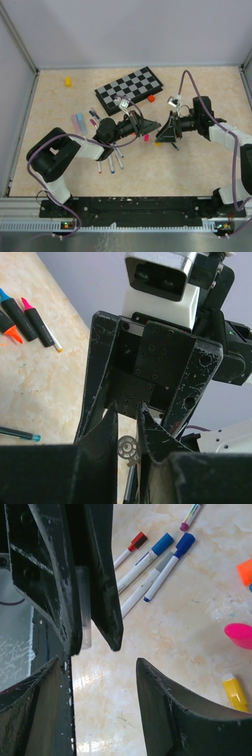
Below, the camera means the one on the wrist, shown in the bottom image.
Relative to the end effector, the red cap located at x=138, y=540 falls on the right.
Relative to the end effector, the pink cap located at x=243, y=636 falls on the right.
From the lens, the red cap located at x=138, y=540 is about 36.3 centimeters away.
